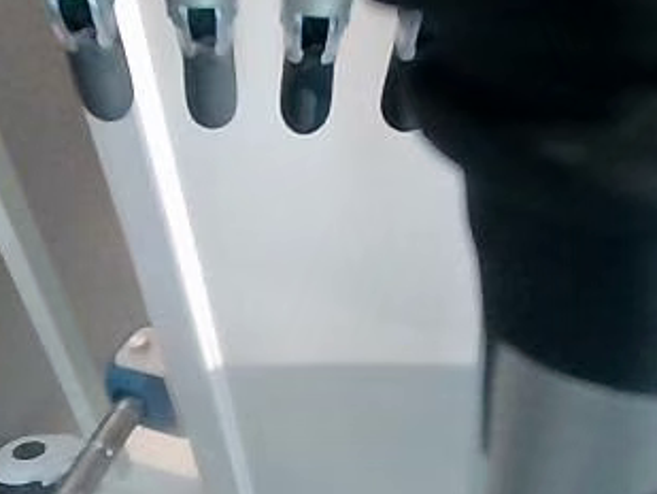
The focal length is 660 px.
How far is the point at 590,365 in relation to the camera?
6.9 cm

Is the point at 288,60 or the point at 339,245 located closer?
the point at 288,60

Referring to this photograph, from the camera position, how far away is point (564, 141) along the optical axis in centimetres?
5.9

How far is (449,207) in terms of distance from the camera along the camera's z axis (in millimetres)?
222

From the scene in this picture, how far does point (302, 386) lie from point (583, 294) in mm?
230

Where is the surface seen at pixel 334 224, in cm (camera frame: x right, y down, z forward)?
(0.2, -0.7, 24.1)

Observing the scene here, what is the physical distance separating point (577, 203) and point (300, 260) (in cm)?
19.6

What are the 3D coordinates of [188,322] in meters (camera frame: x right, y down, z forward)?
(-0.061, 0.033, 0.288)

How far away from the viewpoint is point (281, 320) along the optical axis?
0.272 metres

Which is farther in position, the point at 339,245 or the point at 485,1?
the point at 339,245

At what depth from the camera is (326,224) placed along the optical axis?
0.242 meters

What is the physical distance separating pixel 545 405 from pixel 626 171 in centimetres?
3.0

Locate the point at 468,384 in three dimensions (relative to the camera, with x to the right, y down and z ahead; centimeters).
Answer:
(5.3, 5.2, 25.3)

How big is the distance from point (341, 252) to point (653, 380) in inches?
7.10

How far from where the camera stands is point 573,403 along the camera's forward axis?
73mm

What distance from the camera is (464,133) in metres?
0.065

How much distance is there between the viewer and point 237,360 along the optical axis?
0.966 ft

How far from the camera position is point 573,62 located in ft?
0.186

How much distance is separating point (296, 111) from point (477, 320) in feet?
0.334

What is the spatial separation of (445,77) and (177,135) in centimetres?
19.4

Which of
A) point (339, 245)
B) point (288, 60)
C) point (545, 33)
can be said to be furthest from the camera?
point (339, 245)

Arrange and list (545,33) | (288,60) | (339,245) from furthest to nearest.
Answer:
1. (339,245)
2. (288,60)
3. (545,33)
